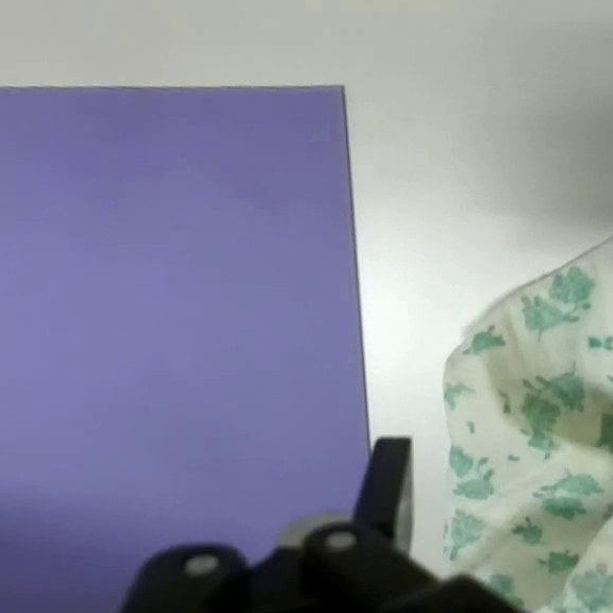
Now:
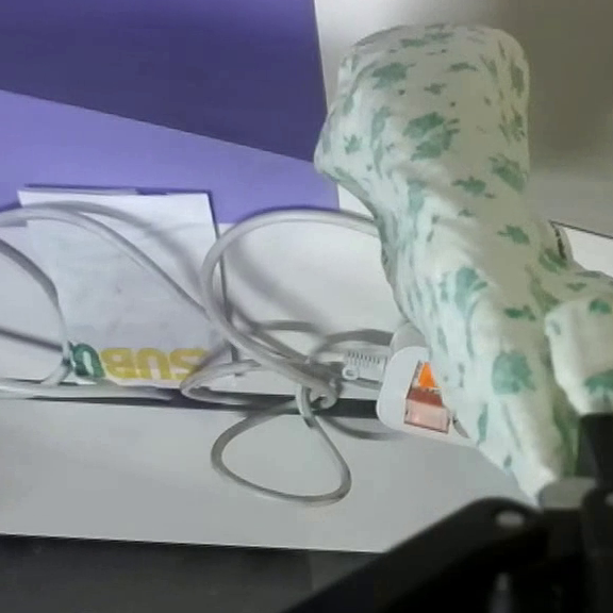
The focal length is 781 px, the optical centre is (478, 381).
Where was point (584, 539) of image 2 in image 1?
on the gripper
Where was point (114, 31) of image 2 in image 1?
[101, 609]
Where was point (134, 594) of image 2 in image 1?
out of view
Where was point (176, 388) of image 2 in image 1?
out of view
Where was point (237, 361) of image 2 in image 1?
out of view
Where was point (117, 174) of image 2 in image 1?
out of view
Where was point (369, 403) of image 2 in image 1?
out of view
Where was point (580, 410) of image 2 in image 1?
moved
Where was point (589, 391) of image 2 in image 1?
moved
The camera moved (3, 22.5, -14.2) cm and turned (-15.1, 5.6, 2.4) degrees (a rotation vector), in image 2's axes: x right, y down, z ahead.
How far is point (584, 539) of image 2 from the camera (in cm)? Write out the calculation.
In image 1: it moves with the camera, so can't triangulate
Depth by eye ≈ 11.6 cm
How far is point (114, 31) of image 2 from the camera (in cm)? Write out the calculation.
In image 1: (101, 609)
Lens distortion: small
Corrected for the turn = (101, 609) rotated by (15.1, -5.6, -2.4) degrees = (27, 420)
Disparity in y = 420 - 31 = 389 px
Pixels from centre = 420 - 381 = 39 px
Depth = (focal length * move down - pixels from centre * move ahead) / disparity = (781 * 22.5 - 39 * (-14.2)) / 389 = (17572.5 - (-553.8)) / 389 = 18126.3 / 389 = 46.6 cm
